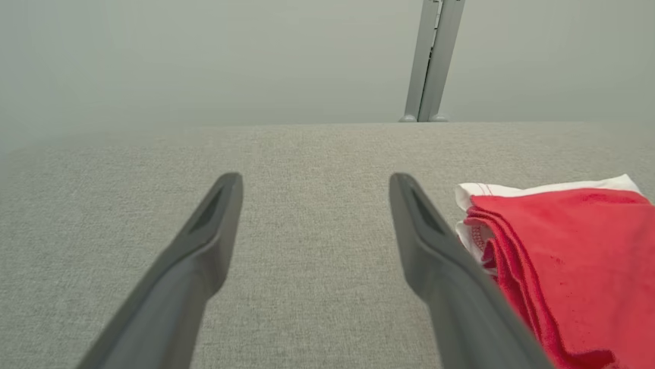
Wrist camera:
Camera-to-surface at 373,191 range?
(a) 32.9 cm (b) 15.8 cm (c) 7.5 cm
(a)
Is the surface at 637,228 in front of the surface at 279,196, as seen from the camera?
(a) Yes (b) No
(a)
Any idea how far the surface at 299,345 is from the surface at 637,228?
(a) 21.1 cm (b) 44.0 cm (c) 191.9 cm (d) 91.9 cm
(a)
